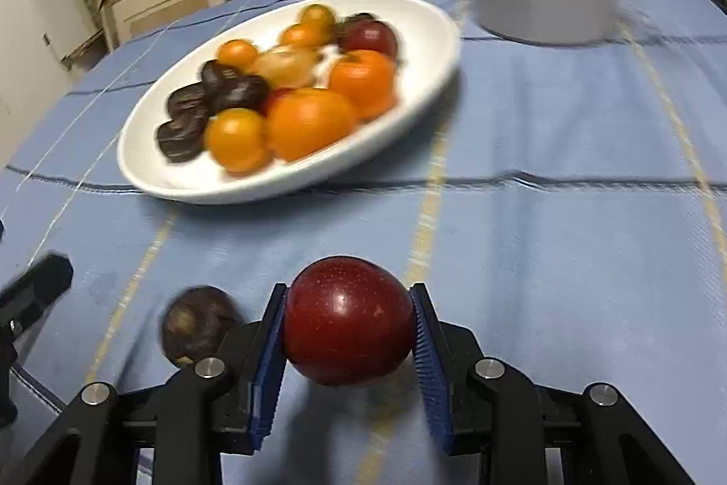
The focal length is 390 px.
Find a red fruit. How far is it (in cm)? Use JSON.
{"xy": [350, 320], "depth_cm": 9.4}
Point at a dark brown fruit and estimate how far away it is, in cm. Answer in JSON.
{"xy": [181, 137], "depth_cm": 24.9}
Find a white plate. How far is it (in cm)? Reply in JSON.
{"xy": [428, 34], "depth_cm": 26.4}
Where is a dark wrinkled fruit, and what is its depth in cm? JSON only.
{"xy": [202, 314], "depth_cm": 15.1}
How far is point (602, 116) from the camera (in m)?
0.20
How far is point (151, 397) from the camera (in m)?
0.07
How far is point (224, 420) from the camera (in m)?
0.06
